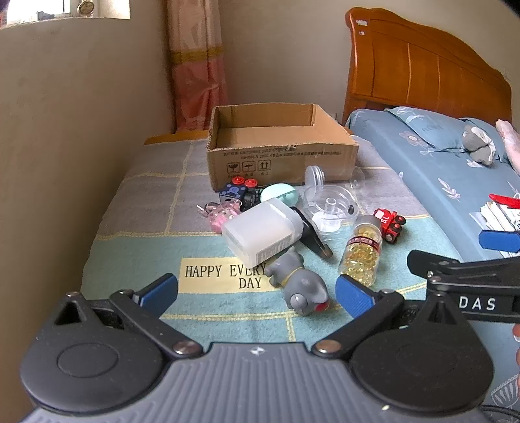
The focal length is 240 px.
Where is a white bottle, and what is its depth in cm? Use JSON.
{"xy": [257, 234], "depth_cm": 27.8}
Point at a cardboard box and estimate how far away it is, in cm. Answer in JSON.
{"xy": [286, 149], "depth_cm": 36.0}
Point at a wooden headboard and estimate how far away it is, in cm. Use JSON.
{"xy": [403, 62], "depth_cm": 95.8}
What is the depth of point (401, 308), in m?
0.082
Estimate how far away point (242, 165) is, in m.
0.371
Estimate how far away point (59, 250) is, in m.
0.295
